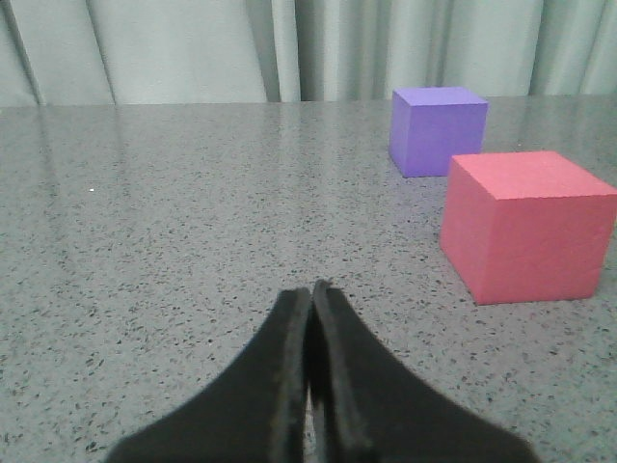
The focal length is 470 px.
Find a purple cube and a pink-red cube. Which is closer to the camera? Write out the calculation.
Purple cube: at (438, 121), depth ≈ 36.7 cm
Pink-red cube: at (527, 226), depth ≈ 22.1 cm
Depths: 22.1 < 36.7
Closer to the camera: pink-red cube
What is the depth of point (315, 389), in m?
0.10
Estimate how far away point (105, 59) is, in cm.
60.0
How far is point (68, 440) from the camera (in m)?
0.17
